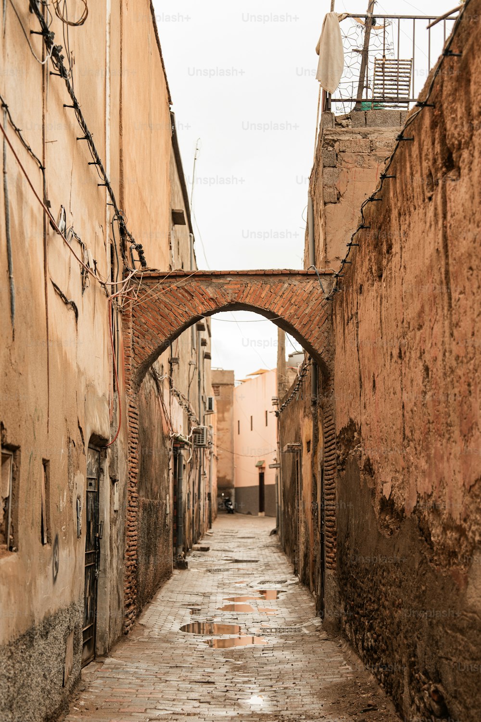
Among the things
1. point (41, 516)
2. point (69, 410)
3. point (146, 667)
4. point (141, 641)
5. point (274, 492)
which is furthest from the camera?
point (274, 492)

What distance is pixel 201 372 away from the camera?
1018 inches

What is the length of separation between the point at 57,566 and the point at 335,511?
454 cm

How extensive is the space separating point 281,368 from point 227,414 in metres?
19.3

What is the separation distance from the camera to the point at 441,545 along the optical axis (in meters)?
4.58

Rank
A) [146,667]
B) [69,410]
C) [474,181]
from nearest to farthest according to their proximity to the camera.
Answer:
[474,181]
[69,410]
[146,667]

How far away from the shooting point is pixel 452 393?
441 centimetres

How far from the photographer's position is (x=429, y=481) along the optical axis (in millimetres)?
4859

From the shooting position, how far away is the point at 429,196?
16.2ft

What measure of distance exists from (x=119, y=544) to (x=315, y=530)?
3.51 meters

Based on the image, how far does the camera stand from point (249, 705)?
240 inches

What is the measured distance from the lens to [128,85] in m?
10.0

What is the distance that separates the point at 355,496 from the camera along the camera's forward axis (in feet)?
25.6

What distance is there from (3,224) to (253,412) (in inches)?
1477

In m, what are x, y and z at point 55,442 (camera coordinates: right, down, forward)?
(-1.34, 0.59, 5.58)

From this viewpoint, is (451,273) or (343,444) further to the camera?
(343,444)

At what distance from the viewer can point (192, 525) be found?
20078 mm

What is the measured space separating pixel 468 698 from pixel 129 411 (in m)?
6.07

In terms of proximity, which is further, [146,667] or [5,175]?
[146,667]

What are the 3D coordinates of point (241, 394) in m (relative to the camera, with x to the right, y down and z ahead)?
(0.04, 1.88, 43.47)

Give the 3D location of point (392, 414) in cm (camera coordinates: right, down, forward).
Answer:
(118, 41, 599)

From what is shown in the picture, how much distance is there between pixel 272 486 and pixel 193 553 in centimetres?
1842

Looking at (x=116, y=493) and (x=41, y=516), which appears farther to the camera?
(x=116, y=493)
